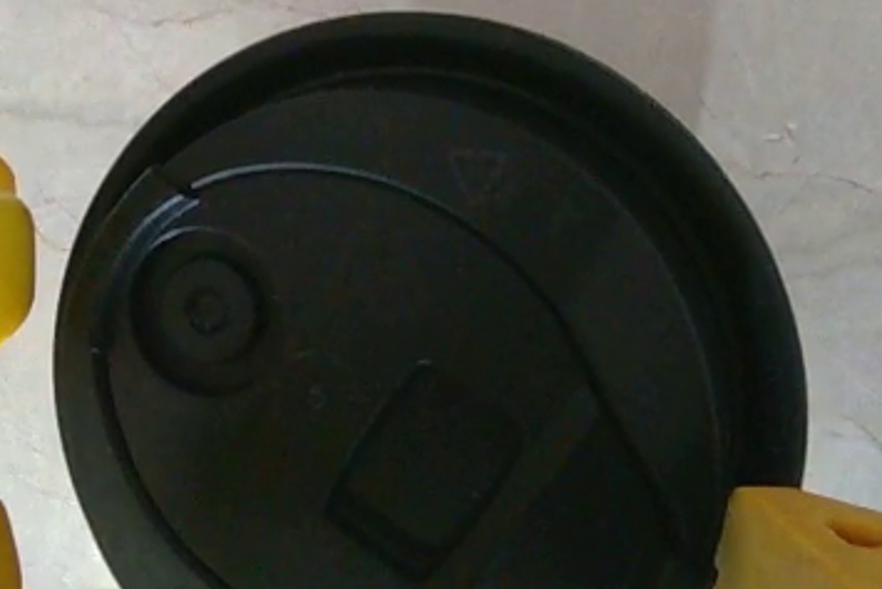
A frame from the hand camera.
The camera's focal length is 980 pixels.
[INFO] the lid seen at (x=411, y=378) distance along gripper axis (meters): 0.013
